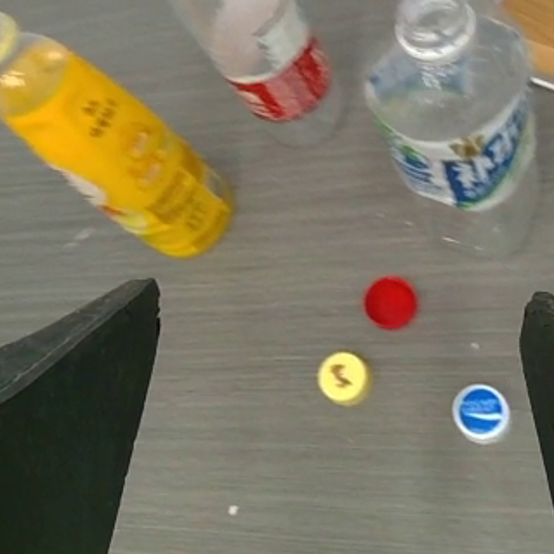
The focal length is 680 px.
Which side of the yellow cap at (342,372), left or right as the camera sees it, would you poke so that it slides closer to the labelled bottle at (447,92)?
left

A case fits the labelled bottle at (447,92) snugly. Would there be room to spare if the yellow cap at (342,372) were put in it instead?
yes

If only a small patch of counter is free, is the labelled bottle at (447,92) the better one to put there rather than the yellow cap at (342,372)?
no

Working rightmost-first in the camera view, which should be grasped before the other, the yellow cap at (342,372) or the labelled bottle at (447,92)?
the labelled bottle

